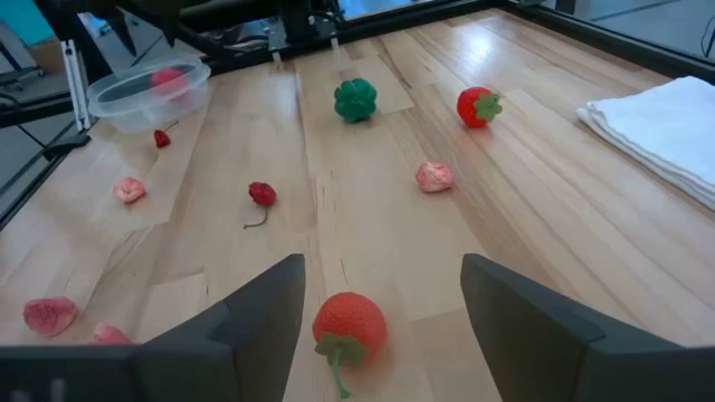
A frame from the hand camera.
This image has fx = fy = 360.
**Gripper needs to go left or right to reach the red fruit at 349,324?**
Left, I think.

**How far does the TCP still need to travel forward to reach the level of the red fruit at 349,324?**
Roughly 5.8 cm.

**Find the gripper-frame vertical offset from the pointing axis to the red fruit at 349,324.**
Jog 6.9 cm down.

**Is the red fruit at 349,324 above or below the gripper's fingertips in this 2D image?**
In the 2D image, the red fruit at 349,324 is below the gripper's fingertips.

